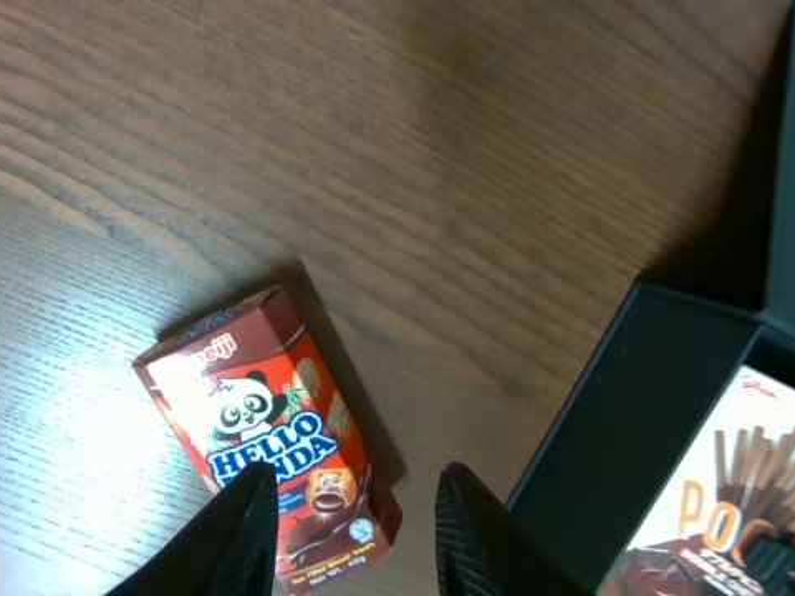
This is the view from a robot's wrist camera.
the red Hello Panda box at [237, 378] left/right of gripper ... left
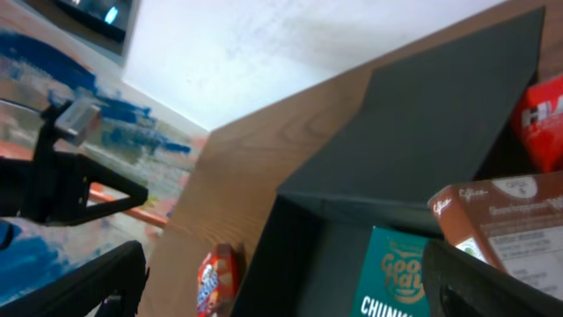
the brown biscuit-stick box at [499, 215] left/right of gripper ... right
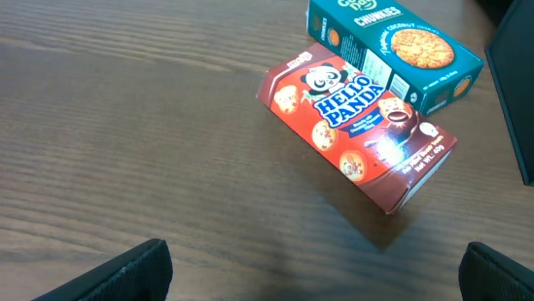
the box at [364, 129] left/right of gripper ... right
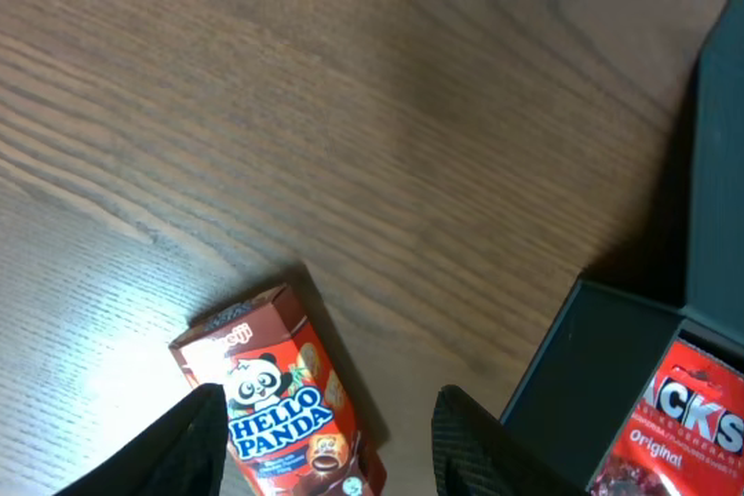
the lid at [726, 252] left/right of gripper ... right
